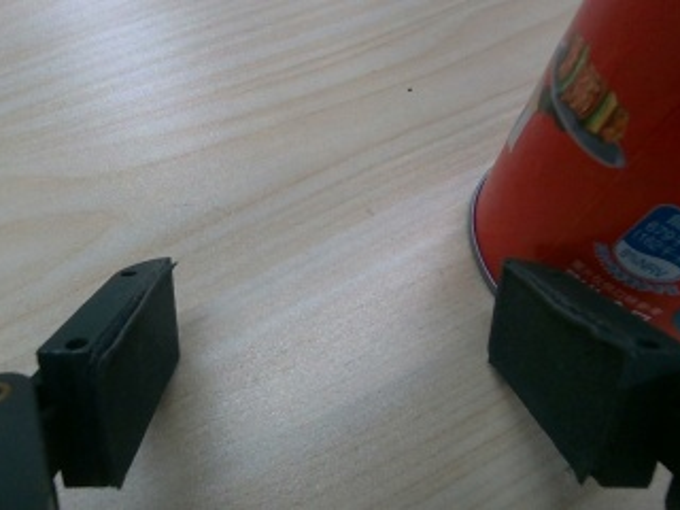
[request] The surface at x=113, y=130 or the can seen at x=623, y=149: which one is nearer the camera? Answer in JSON.
[reply] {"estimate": "can seen at x=623, y=149"}
[request] Determine whether the surface at x=353, y=479 is positioned at a distance of less than 2.9 inches from the camera. Answer in JSON.
[reply] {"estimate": false}
[request] If I'm looking through this camera, how far away is the surface at x=45, y=270 (inches)? Round it. Answer in JSON.
[reply] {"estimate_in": 4}
[request] Can you tell how far the surface at x=341, y=400 is from the camera (inches)? Round it. Answer in JSON.
[reply] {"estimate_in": 4}
[request] What is the direct line distance between the surface at x=430, y=481 and the can seen at x=623, y=149 (inches)? Round it. Answer in JSON.
[reply] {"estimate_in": 3}
[request] What's the z-distance of the surface at x=430, y=481 from the camera (inches)? Round it. Answer in JSON.
[reply] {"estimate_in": 4}
[request] please estimate depth for the surface at x=557, y=343
[inches] Round it. Answer in JSON.
[reply] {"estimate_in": 3}
